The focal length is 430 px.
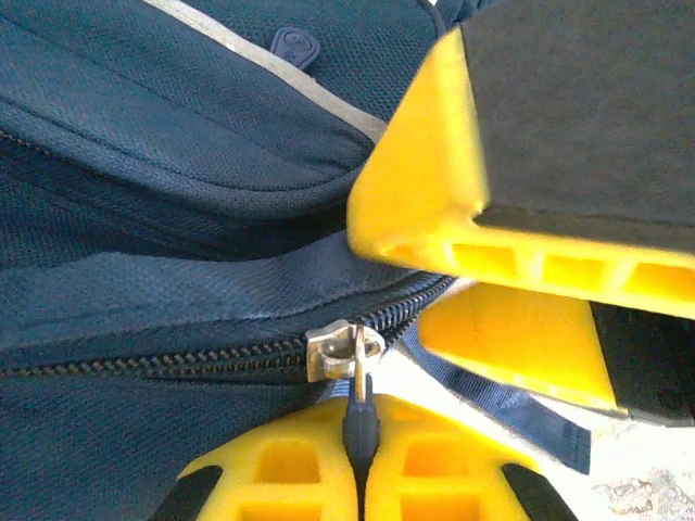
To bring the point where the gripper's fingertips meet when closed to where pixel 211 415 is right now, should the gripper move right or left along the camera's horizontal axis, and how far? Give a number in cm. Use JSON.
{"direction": "left", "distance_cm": 3.0}

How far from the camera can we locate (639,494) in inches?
9.91

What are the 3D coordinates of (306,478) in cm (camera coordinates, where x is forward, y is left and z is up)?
(7.3, 0.7, -3.7)

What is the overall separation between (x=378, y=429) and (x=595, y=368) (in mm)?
66

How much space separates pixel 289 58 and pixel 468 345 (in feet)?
0.315

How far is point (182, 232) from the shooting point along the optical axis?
0.362 ft

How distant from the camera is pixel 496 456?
0.065m

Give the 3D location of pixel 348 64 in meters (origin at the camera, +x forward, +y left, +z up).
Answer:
(0.125, -0.001, 0.058)

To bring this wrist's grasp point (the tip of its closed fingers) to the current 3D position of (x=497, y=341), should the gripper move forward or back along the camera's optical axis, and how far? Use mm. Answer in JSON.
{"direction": "forward", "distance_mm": 26}

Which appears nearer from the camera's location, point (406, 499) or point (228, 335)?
point (406, 499)

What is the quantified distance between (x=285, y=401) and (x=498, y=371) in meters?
0.061

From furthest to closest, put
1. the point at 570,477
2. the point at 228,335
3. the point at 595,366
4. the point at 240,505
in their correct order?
the point at 570,477
the point at 595,366
the point at 228,335
the point at 240,505

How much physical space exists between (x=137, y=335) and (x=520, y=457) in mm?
67

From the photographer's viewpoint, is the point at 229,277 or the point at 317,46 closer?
the point at 229,277

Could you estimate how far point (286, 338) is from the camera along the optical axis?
0.260 feet

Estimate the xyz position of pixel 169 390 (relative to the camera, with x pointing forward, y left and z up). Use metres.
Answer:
(0.087, 0.036, -0.027)

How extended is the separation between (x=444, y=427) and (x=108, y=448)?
0.226ft

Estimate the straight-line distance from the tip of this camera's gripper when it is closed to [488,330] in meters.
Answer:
0.050

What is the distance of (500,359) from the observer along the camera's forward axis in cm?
11.6

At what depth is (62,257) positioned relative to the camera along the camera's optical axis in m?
0.109

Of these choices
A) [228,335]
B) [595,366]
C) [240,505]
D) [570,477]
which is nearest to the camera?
[240,505]

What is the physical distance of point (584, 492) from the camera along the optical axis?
237 millimetres

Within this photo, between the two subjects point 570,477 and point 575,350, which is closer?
point 575,350

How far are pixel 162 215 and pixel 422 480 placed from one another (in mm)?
85

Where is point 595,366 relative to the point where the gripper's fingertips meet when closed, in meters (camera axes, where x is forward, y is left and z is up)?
(0.013, -0.061, 0.008)

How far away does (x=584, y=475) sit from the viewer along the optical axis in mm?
240

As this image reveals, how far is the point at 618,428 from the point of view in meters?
0.263
